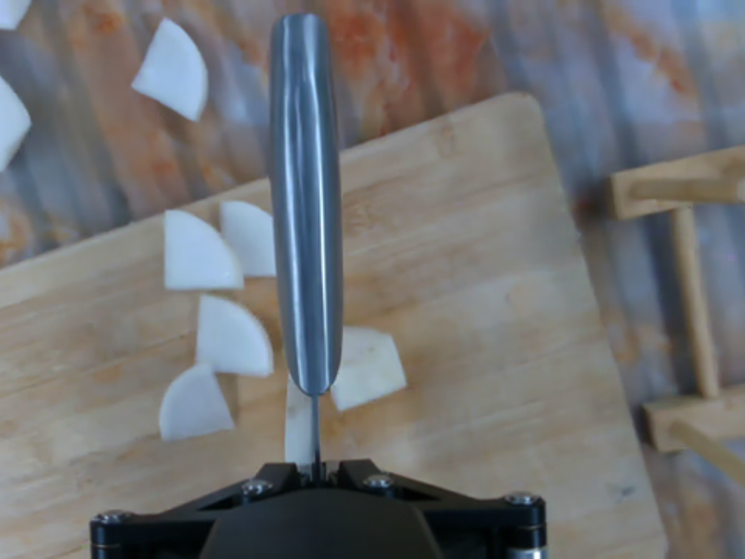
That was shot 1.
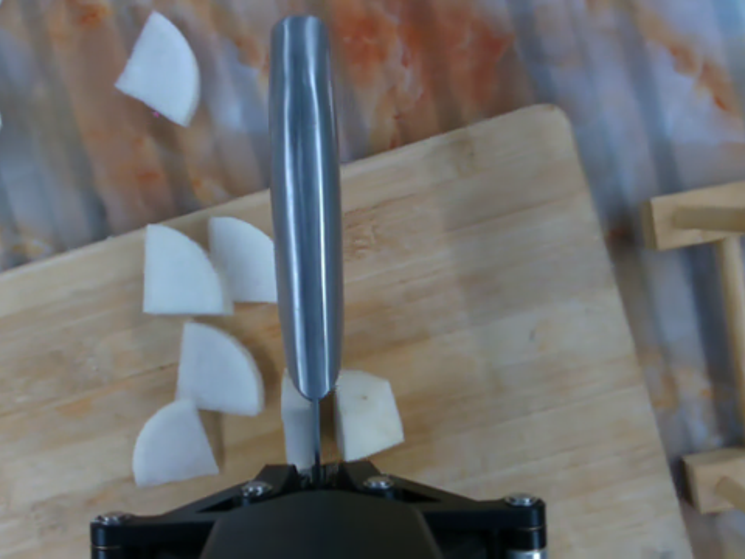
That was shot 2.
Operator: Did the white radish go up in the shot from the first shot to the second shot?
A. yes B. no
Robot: B
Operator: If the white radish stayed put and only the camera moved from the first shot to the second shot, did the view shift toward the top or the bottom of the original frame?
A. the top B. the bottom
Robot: A
